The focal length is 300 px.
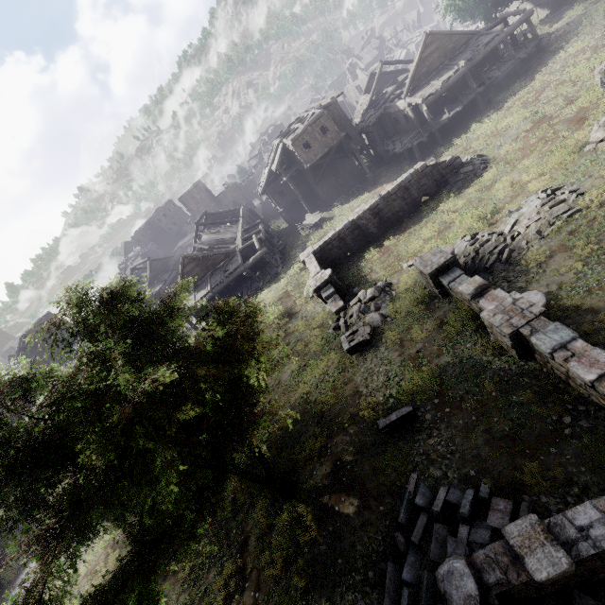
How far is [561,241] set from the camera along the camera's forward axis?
11.8 m

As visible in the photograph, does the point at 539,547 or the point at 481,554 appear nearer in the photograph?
the point at 539,547

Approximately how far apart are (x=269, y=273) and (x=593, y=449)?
25.7 m

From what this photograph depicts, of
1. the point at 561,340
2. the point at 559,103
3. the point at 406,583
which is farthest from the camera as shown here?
the point at 559,103

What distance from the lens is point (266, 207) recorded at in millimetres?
50250

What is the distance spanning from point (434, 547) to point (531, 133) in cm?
2339

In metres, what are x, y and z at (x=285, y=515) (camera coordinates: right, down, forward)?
(-0.56, 7.20, 10.21)

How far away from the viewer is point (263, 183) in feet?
120

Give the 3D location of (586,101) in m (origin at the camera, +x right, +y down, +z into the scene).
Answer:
(15.47, -10.94, 16.47)

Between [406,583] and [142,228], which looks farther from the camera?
[142,228]

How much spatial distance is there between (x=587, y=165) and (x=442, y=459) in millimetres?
14537

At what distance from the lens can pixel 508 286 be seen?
12.2 metres

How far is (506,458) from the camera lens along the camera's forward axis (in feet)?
26.6

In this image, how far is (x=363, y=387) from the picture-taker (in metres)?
12.8

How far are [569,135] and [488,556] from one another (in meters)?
20.1

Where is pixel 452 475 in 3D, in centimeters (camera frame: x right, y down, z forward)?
(424, 489, 857)

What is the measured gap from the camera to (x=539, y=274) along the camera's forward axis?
11.7 m

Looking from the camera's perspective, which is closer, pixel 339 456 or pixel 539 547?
pixel 539 547

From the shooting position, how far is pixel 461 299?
12.4 meters

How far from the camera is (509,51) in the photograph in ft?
88.1

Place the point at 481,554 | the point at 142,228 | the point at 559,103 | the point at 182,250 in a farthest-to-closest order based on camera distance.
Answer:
the point at 142,228 → the point at 182,250 → the point at 559,103 → the point at 481,554

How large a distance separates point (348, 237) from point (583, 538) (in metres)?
19.8

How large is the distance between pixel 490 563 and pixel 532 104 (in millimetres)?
28390
